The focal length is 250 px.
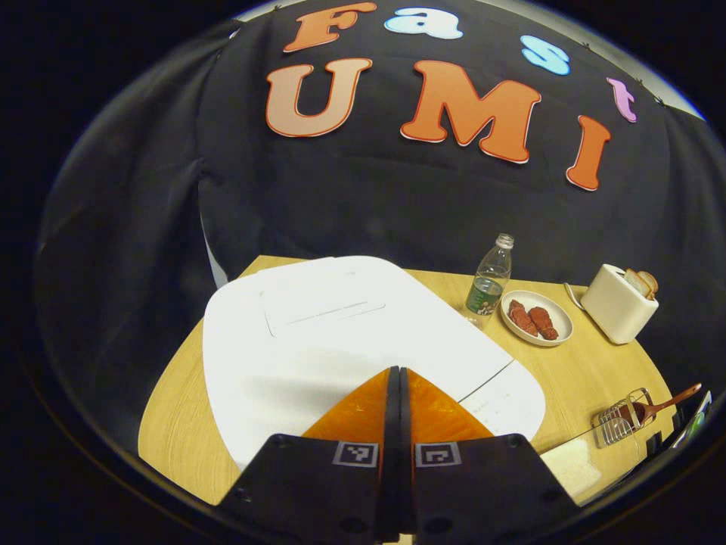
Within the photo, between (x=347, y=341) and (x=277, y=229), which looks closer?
(x=347, y=341)

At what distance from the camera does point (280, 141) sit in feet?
1.817

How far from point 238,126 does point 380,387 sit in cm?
80.9

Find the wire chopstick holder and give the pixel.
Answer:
(618,428)

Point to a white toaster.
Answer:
(618, 303)

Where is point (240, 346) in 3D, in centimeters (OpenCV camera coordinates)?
(-10.5, 6.9, 17.8)

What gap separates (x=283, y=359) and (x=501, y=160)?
67.3 centimetres

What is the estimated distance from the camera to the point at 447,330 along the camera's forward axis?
0.194 m

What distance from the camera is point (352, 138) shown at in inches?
20.83

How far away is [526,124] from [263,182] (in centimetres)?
77.2

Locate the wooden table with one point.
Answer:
(595, 370)

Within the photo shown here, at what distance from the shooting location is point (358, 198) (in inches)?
24.48

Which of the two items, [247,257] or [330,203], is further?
[247,257]

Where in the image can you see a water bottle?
(489, 281)

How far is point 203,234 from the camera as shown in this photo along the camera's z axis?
0.719 metres

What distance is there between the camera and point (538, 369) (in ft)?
1.071

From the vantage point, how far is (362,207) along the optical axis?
0.636m

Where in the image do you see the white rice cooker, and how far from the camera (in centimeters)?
(337, 333), 20.5 centimeters

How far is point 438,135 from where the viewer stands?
1.608ft

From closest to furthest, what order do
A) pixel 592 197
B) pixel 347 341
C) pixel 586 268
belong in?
pixel 347 341 → pixel 592 197 → pixel 586 268

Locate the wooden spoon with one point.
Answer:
(648, 411)

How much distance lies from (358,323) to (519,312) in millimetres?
442

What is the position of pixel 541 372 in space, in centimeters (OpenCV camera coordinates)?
(31.8, 21.2, 31.7)
